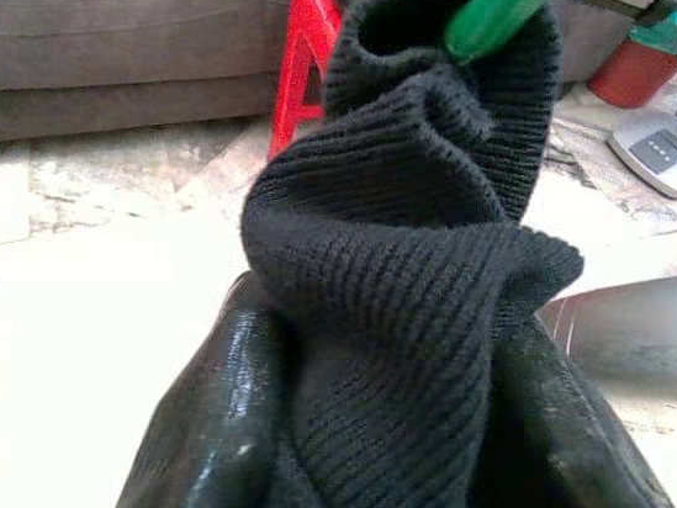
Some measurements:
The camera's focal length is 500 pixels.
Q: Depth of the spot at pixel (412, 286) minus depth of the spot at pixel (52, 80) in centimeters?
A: Approximately -78.4 cm
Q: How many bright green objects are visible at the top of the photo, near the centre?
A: One
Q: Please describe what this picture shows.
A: A dark ribbed knitted fabric is held between two black gripper fingers above a white surface, with a grey sofa-like piece of furniture, a red frame and a patterned floor in the background.
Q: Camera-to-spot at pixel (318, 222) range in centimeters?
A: Approximately 6.7 cm
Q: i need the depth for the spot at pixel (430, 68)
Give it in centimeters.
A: Approximately 6.3 cm
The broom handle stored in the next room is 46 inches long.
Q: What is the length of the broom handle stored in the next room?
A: 46 inches
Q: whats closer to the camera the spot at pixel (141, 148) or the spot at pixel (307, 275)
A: The spot at pixel (307, 275)
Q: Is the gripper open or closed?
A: Closed on the dark fabric
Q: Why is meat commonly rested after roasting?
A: Resting allows the juices to redistribute, so that less liquid is lost when the meat is carved.
